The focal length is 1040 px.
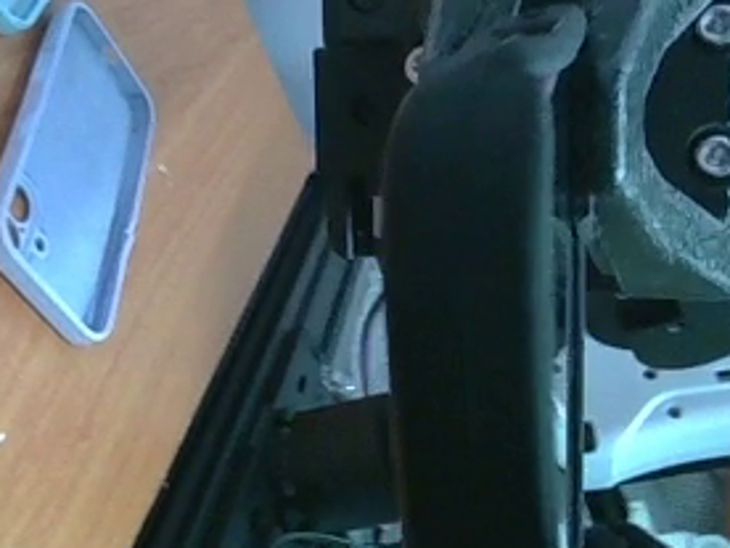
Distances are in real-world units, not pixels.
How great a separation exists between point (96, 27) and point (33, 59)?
1.89 inches

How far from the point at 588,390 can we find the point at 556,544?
1.277 ft

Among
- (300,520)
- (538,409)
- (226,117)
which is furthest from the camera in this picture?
(226,117)

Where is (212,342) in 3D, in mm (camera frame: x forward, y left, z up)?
(512, 76, -34)

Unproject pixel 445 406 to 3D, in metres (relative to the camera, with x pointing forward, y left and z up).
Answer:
(0.078, -0.006, -0.010)

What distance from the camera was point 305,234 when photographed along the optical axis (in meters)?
0.67

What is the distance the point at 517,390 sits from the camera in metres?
0.08

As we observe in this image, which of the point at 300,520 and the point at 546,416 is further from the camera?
the point at 300,520

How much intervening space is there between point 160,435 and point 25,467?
0.10m

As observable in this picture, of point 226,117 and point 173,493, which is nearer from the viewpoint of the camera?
point 173,493

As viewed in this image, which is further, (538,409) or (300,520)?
(300,520)

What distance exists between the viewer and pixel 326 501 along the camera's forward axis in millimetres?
499

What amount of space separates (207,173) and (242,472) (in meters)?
0.17

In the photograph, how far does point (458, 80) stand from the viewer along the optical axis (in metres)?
0.08

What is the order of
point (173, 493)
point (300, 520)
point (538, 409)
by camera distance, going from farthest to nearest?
point (300, 520), point (173, 493), point (538, 409)

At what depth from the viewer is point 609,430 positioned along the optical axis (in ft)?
1.50

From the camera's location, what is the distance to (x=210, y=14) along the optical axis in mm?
628

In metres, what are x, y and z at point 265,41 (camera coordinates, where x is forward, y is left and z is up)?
(0.737, 0.072, 0.168)

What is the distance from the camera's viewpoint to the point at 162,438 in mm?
444

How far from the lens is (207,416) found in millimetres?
486

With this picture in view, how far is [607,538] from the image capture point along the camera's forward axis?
9.3 centimetres

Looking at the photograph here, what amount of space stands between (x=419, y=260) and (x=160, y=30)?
50.6 centimetres

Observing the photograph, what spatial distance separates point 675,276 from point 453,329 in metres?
0.10
